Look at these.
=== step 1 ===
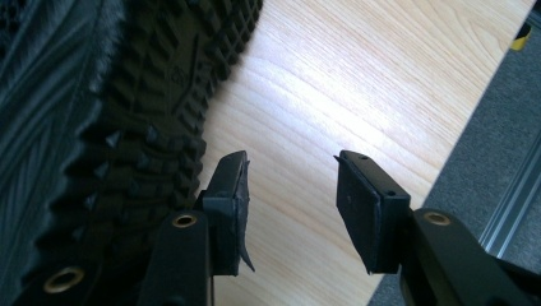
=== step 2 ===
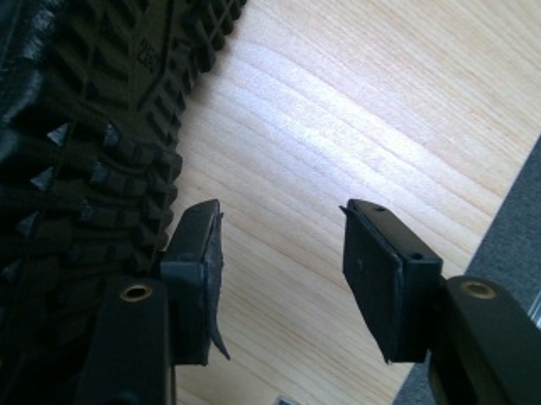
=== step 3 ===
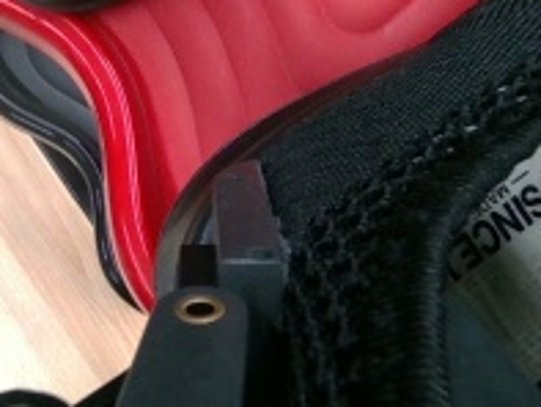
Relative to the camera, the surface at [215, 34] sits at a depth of 20.9 cm.
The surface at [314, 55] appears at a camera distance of 20.5 cm.
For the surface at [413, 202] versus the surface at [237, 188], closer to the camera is the surface at [413, 202].
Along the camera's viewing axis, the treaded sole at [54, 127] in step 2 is 7.1 cm out.
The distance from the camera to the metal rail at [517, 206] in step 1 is 83.9 cm.
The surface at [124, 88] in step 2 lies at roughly 9.2 cm from the camera.
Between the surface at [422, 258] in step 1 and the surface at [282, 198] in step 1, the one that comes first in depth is the surface at [422, 258] in step 1.
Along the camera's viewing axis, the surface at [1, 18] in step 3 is 21.1 cm out.
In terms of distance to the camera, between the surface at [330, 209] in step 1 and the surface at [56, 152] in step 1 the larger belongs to the surface at [330, 209] in step 1.
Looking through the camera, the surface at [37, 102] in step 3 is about 40.3 cm away.
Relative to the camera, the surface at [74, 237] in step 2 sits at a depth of 8.7 cm.
